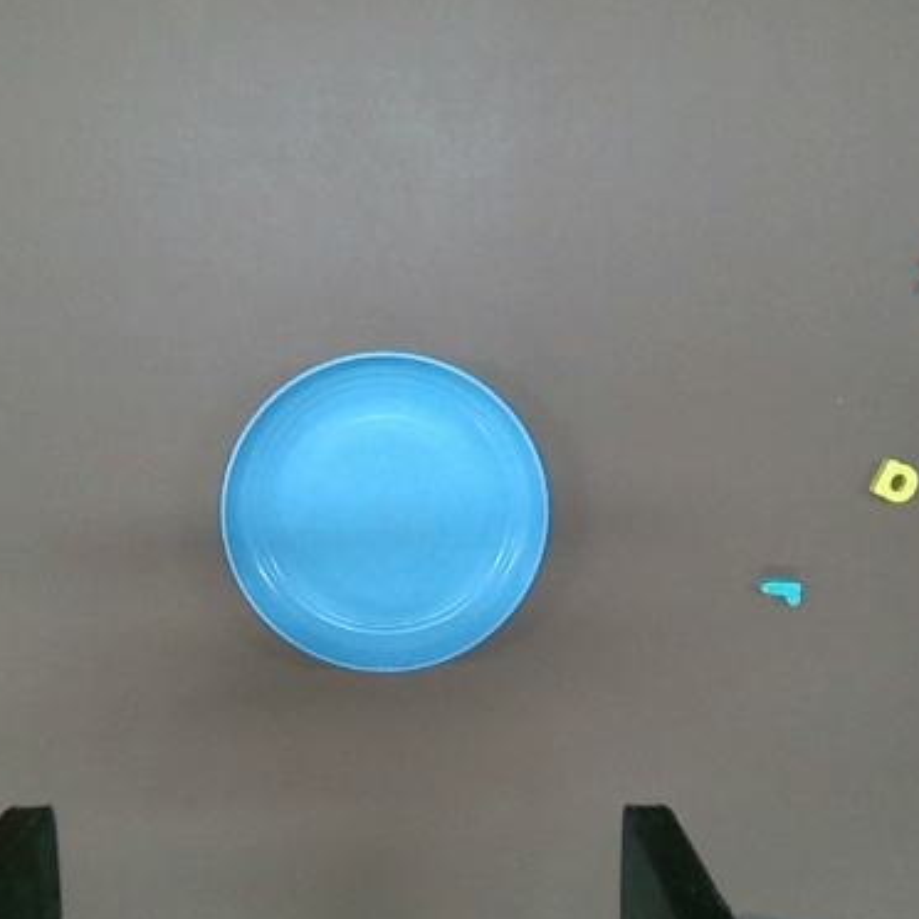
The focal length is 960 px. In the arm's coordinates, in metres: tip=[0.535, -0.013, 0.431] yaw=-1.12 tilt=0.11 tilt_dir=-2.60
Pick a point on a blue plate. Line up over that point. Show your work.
Blue plate: at (384, 515)
Where the gripper would land: (378, 429)
Error right in the image: about 0.003 m
Error up in the image: about -0.054 m
Image right, in the arm's axes = (cos(yaw), sin(yaw)) = (cos(-1.12), sin(-1.12)) = (0.436, -0.900)
Image up, in the arm's axes = (-sin(yaw), cos(yaw)) = (0.900, 0.436)
Move = error right * image right + error up * image up = 0.003 * (0.436, -0.900) + (-0.054) * (0.900, 0.436) = (-0.047, -0.026) m
Goal = tip + move = (0.535, -0.013) + (-0.047, -0.026) = (0.488, -0.039) m
Length of the move = sqrt((-0.047)^2 + (-0.026)^2) = 0.054 m
Lined up before the move (within 0.02 m)? 0.054 >= 0.02, so no
